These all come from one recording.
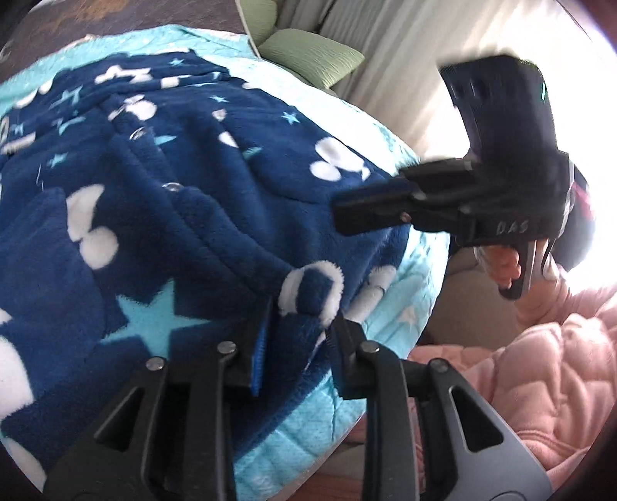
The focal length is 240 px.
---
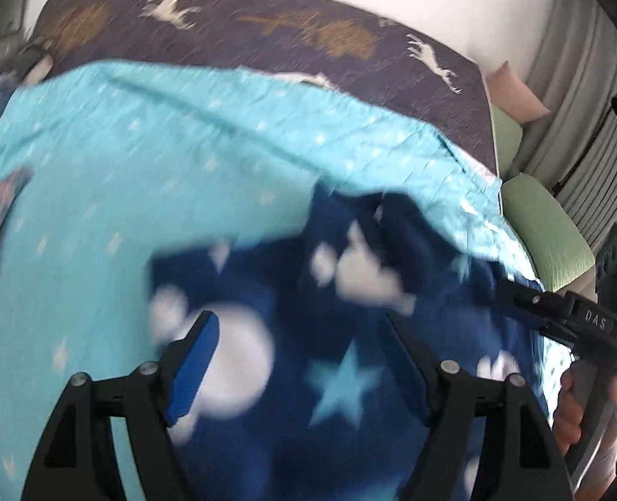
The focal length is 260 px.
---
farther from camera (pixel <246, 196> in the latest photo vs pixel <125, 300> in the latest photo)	pixel <246, 196> in the latest photo
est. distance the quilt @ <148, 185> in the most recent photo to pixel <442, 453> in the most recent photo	0.339 m
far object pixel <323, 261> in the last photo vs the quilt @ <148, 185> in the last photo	the quilt @ <148, 185> in the last photo
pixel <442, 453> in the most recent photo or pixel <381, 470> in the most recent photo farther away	pixel <381, 470> in the most recent photo
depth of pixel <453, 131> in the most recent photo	0.719 m
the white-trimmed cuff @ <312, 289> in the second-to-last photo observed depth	0.107 m
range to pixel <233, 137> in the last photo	0.435 m
